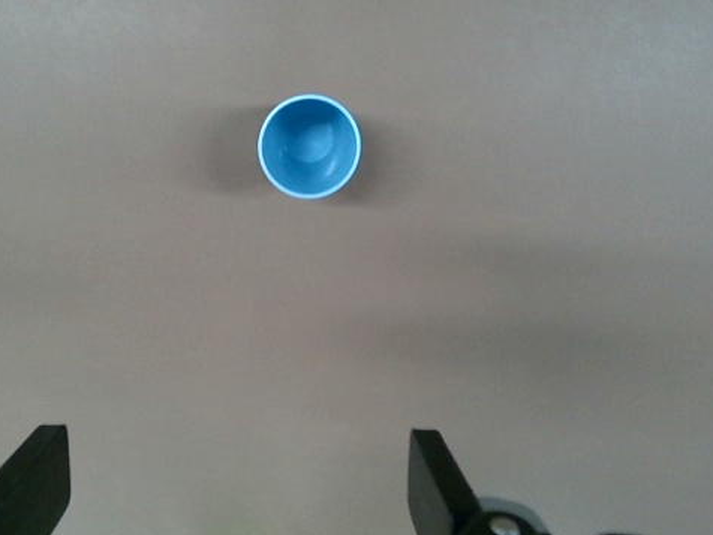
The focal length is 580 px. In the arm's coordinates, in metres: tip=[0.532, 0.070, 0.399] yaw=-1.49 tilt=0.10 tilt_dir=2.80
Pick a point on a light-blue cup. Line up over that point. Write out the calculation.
Light-blue cup: pixel (310, 138)
Going straight down, the gripper lands at: (284, 205)
Offset right in the image ≈ 0.025 m
Offset up in the image ≈ 0.063 m
Image right, in the arm's axes = (cos(yaw), sin(yaw)) = (cos(-1.49), sin(-1.49)) = (0.081, -0.997)
Image up, in the arm's axes = (-sin(yaw), cos(yaw)) = (0.997, 0.081)
Move = offset right · image right + offset up · image up = 0.025 · (0.081, -0.997) + 0.063 · (0.997, 0.081) = (0.065, -0.020) m
New position = tip + move = (0.532, 0.070) + (0.065, -0.020) = (0.597, 0.050) m
Length of the move = √(0.065² + (-0.020)²) = 0.068 m
Lined up before the move (within 0.02 m)? 0.068 ≥ 0.02, so no
